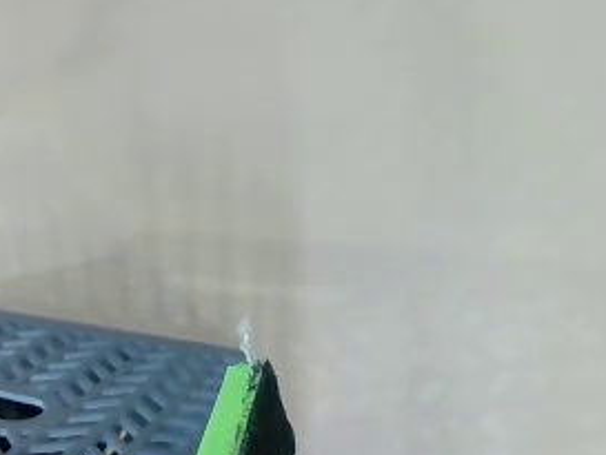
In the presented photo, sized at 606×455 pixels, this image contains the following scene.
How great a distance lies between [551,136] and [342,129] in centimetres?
7.8

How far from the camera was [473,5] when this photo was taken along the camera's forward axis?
0.274 m

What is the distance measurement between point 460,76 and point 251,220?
101 millimetres

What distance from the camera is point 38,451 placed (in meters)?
0.248

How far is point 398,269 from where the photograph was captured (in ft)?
1.018

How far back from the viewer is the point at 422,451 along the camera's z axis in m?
0.330

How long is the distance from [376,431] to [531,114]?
148 millimetres

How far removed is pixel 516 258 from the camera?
0.969ft

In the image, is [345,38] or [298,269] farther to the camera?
[298,269]

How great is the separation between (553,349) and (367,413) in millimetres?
83

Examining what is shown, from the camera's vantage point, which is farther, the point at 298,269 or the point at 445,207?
the point at 298,269

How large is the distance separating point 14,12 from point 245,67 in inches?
4.44

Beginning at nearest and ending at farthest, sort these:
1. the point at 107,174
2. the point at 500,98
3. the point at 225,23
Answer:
the point at 500,98 < the point at 225,23 < the point at 107,174

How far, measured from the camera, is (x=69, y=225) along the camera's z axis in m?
0.351

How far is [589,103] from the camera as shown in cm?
27.1

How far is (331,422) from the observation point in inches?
13.34

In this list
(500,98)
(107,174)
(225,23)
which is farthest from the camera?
(107,174)

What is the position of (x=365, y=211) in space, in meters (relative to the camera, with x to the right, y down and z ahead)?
(0.024, -0.006, 0.308)

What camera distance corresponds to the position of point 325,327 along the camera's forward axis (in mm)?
327

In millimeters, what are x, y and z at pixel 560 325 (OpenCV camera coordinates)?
(98, 38, 297)

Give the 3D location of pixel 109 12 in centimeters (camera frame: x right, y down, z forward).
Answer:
(-8.1, -8.7, 31.7)

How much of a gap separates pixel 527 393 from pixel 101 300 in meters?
0.189
